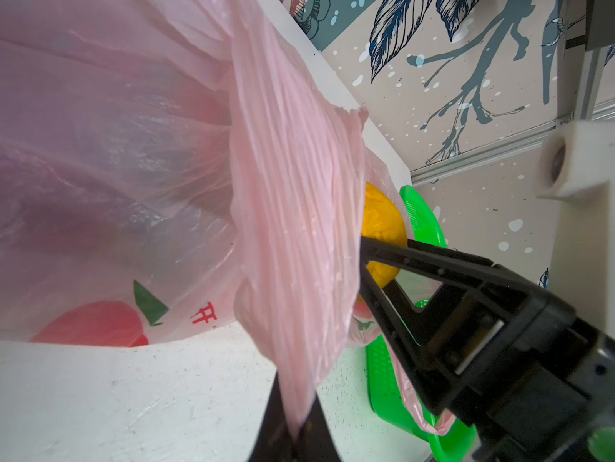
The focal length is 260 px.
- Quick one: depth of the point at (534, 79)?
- It's about 24.6 inches away.
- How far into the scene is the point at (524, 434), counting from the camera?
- About 3.9 inches from the camera.
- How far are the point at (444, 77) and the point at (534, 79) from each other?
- The distance is about 8.1 inches.
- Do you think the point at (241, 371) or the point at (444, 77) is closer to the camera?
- The point at (241, 371), I think.
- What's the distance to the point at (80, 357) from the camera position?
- 5.9 inches, roughly.
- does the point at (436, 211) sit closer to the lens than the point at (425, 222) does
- no
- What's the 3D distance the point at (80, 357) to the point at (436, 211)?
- I'd say 37.0 inches.
